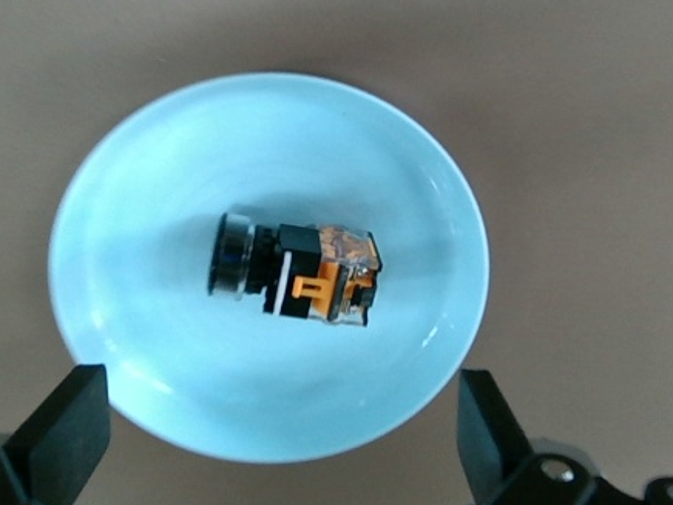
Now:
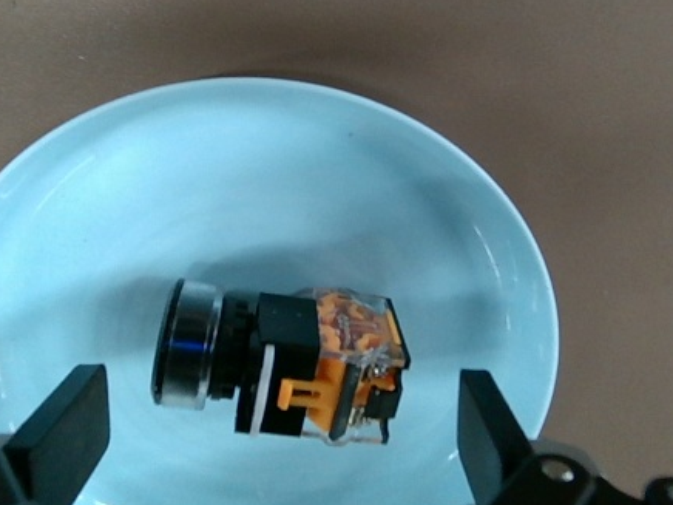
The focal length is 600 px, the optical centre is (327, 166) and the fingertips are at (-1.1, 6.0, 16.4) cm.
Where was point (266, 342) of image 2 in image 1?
[285, 249]
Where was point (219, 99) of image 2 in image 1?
[255, 88]
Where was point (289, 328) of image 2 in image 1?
[300, 242]
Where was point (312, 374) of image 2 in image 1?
[316, 273]
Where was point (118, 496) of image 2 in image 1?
[172, 379]
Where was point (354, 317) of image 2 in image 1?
[345, 241]
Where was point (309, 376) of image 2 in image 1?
[314, 274]
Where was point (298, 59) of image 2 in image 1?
[310, 61]
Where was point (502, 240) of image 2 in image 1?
[452, 197]
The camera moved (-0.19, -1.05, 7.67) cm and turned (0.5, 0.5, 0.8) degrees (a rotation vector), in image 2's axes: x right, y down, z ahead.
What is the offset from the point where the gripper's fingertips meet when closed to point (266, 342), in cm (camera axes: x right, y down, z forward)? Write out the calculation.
Same point in image 1: (285, 249)
Lens distortion: small
Without the rotation = (285, 249) rotated by (-0.5, -0.5, -0.8) degrees = (281, 255)
Shift in y = 255 - 342 = -87 px
Pixels from centre = 255 - 166 = 89 px
Depth = (focal length * move down - pixels from centre * move ahead) / shift = (600 * (-1.05) - 89 * 7.67) / (-87) = (-630 - 682.63) / (-87) = -1312.63 / (-87) = 15.1 cm
Right of the camera = (x - centre x) * depth / focal length = (266 - 327) * 15.1 / 600 = -1.5 cm
Down from the camera = (y - centre y) * depth / focal length = (342 - 166) * 15.1 / 600 = 4.4 cm
Offset = (right, down, depth) - fingertips = (-1.5, 4.4, 15.1) - (-1.1, 6.0, 16.4) = (-0.4, -1.6, -1.3) cm
Is that point where the fingertips would close? maybe
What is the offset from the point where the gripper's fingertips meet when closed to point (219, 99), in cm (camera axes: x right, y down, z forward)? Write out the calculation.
Same point in image 1: (255, 88)
Lens distortion: small
Without the rotation = (255, 88) rotated by (-0.5, -0.5, -0.8) degrees = (249, 94)
Shift in x = 249 - 219 = 30 px
Pixels from centre = 249 - 327 = -78 px
Depth = (focal length * move right - pixels from centre * move ahead) / shift = (600 * (-0.19) - (-78) * 7.67) / 30 = (-114 - (-598.26)) / 30 = 484.26 / 30 = 16.1 cm
Right of the camera = (x - centre x) * depth / focal length = (219 - 327) * 16.1 / 600 = -2.9 cm
Down from the camera = (y - centre y) * depth / focal length = (99 - 166) * 16.1 / 600 = -1.8 cm
Offset = (right, down, depth) - fingertips = (-2.9, -1.8, 16.1) - (-1.1, 6.0, 16.4) = (-1.8, -7.8, -0.3) cm
Is that point where the fingertips would close? no
